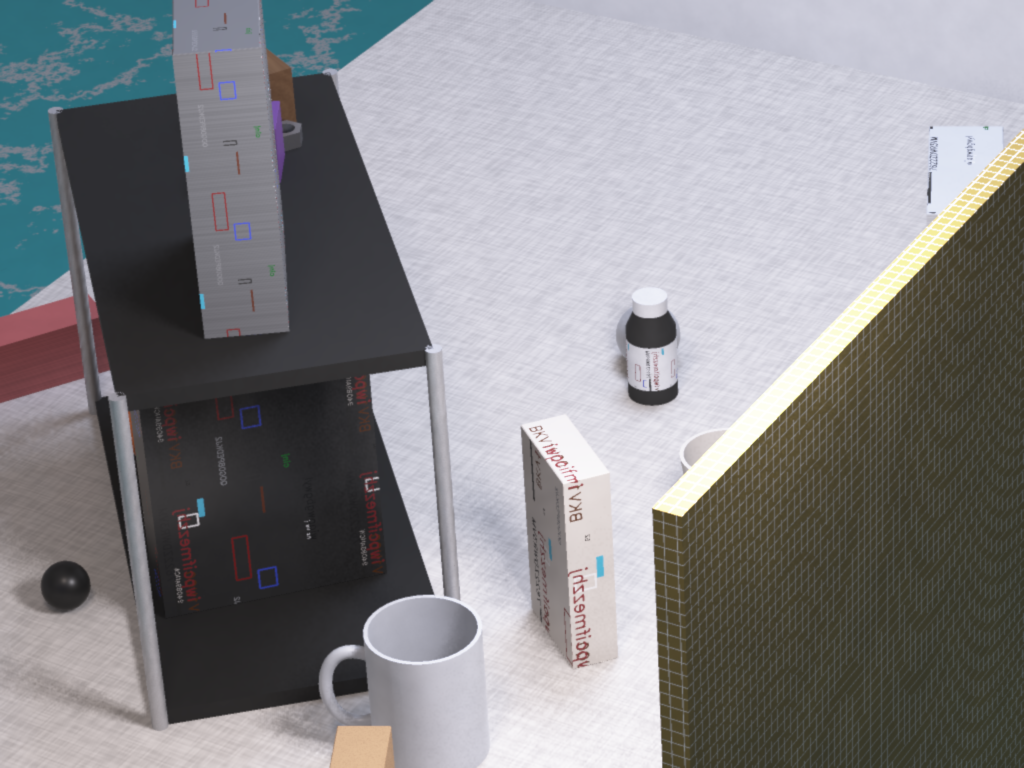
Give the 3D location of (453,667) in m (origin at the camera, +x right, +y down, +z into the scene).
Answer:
(-0.042, 0.206, 2.550)

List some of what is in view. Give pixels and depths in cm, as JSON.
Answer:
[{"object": "bottle", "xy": [651, 349], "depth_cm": 300.0}, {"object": "box", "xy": [570, 540], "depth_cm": 264.6}]

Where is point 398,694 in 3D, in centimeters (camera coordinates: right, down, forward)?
(-8.3, 22.6, 256.0)

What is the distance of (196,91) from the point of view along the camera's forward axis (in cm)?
247.8

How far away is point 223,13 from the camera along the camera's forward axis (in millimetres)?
2516

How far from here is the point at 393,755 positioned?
2.515 metres

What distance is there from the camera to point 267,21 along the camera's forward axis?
18.496ft

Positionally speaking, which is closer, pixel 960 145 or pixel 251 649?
pixel 251 649

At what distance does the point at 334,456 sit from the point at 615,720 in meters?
0.306

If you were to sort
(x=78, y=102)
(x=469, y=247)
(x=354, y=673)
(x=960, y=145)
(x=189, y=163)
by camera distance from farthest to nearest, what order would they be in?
(x=78, y=102)
(x=469, y=247)
(x=960, y=145)
(x=354, y=673)
(x=189, y=163)

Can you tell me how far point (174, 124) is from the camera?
2.884 m

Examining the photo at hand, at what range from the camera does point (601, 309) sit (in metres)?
3.175

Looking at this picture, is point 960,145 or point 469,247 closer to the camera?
point 960,145

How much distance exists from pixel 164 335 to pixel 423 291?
65.4cm

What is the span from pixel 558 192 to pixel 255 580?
0.726 m

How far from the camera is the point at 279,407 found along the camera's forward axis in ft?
8.870

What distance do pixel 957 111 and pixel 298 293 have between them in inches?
41.23

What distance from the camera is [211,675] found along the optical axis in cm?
270.3
